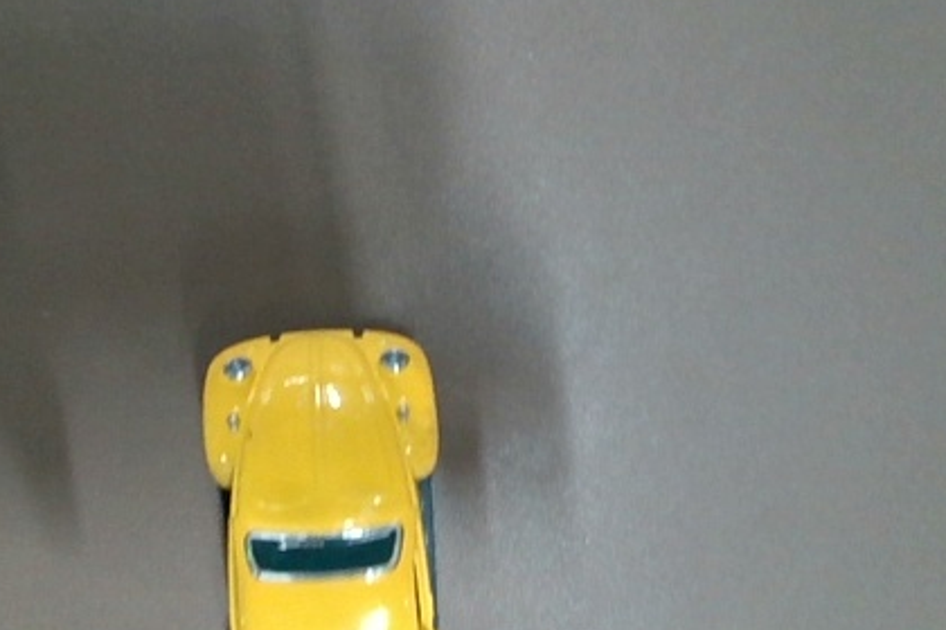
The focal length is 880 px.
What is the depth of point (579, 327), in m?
0.191
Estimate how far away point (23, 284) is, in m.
0.187
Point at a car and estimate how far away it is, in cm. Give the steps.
Position in the image: (323, 426)
Endpoints: (229, 576), (433, 556)
Size in the image = sqrt((433 - 229)**2 + (576 - 556)**2) = 205 px
Real size ~ 3.7 cm
Distance from the camera = focal length * real size / size in the image = 880 * 3.7 / 205 = 15.9 cm
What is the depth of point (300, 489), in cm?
15.1
